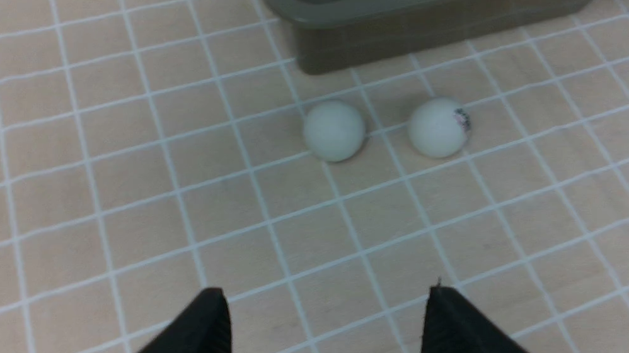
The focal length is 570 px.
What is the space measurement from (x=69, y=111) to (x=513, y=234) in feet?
0.983

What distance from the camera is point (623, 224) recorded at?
0.373 metres

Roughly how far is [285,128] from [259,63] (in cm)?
5.9

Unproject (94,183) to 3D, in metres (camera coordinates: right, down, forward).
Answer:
(-0.137, 0.004, 0.355)

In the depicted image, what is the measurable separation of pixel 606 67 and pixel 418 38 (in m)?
0.155

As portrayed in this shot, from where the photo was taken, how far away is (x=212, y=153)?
37.3cm

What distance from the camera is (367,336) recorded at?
1.060 ft

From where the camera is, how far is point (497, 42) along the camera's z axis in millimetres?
441

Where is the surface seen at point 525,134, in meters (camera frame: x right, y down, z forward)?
(0.149, -0.030, 0.401)

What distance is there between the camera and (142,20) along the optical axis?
42.2cm

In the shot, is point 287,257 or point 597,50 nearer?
point 287,257

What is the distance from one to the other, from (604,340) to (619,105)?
7.10 inches

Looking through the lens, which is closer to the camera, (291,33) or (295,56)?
(291,33)

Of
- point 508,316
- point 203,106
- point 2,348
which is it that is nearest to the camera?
point 2,348

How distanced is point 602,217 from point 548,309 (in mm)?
80

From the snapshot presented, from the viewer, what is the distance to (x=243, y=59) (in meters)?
0.412

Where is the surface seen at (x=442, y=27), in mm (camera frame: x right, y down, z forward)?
(90, -104, 400)

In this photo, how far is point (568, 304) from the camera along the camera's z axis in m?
0.343

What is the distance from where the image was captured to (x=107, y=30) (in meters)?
0.415

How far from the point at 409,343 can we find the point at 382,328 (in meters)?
0.017

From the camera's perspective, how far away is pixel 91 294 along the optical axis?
1.055ft

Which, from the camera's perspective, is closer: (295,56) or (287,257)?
(287,257)

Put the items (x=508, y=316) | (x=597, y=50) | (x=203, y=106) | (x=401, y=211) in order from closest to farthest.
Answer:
(x=508, y=316) → (x=401, y=211) → (x=203, y=106) → (x=597, y=50)
